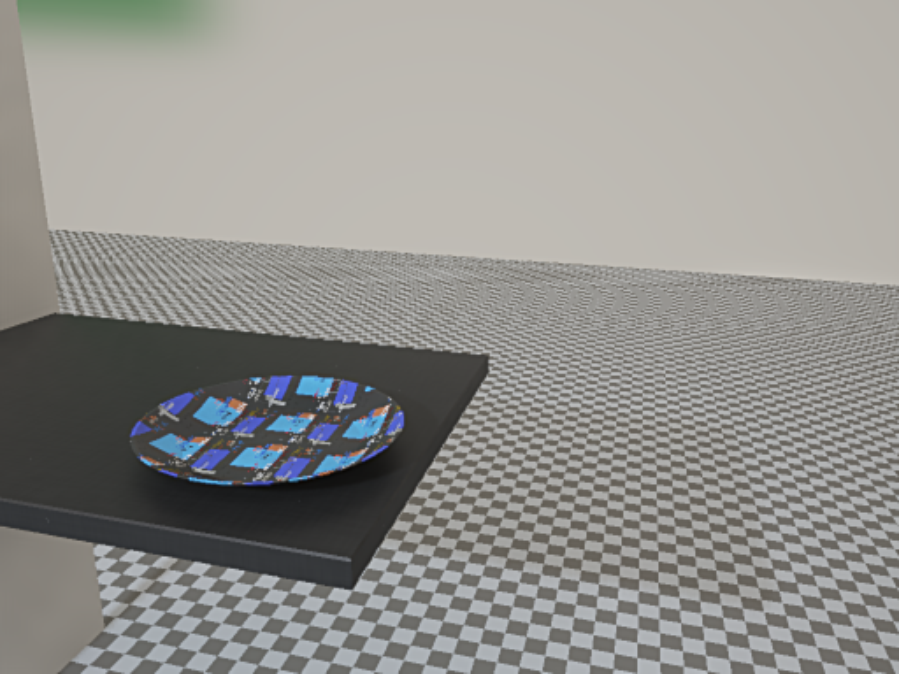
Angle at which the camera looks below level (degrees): 17
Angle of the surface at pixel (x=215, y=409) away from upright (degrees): 66
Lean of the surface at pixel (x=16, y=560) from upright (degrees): 0
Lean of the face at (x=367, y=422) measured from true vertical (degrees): 66
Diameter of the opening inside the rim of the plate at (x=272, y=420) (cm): 26.7
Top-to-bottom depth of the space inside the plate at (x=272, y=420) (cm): 2.3
